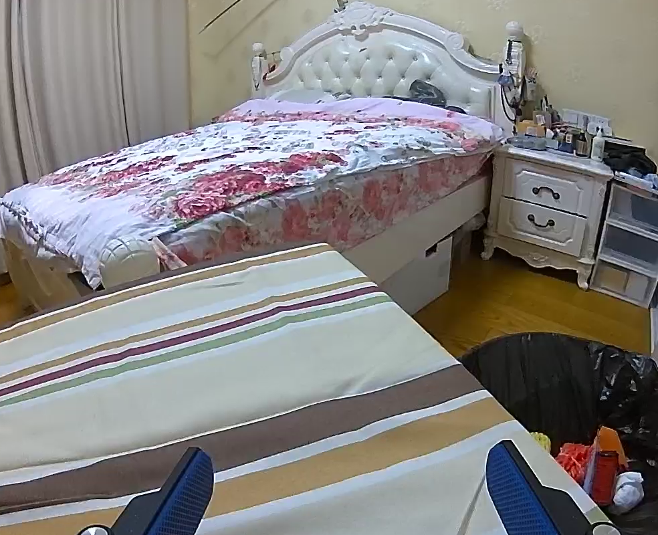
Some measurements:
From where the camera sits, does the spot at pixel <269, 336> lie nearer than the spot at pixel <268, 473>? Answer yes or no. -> No.
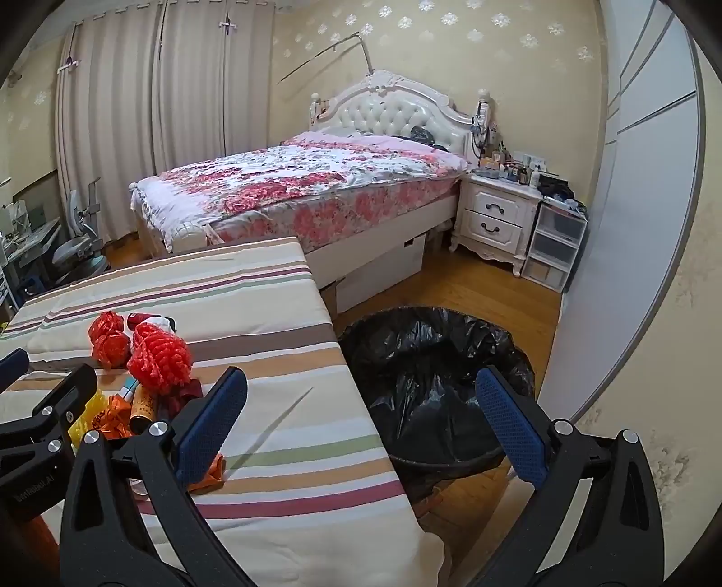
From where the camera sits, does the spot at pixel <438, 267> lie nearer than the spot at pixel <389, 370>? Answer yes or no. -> No.
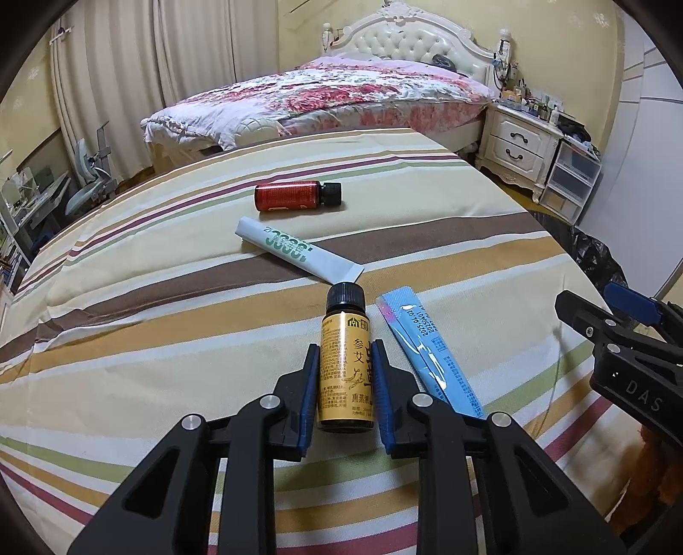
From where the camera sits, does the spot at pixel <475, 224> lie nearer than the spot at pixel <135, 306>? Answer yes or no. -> No.
